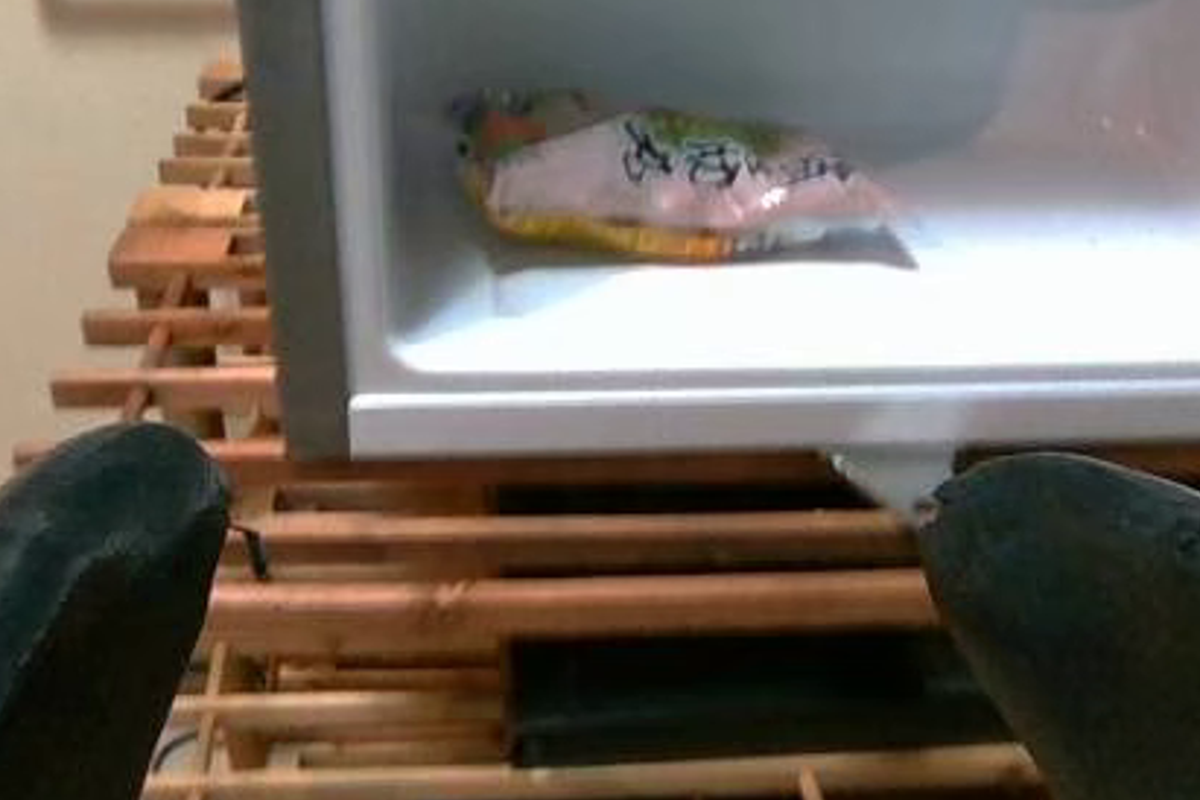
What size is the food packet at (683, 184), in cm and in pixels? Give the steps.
True size ≈ 16.4 cm
Endpoints: (462, 153), (890, 214)
Apparent size = √((890 − 462)² + (214 − 153)²) = 432 px
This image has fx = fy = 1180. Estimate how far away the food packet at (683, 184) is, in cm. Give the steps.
Distance from the camera = focal length × true size ÷ apparent size = 1180 × 16.4 ÷ 432 = 44.8 cm
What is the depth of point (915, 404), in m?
0.397
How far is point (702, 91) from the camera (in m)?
0.545
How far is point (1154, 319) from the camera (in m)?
0.423
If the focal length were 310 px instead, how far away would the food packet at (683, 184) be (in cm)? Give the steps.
Distance from the camera = focal length × true size ÷ apparent size = 310 × 16.4 ÷ 432 = 11.8 cm
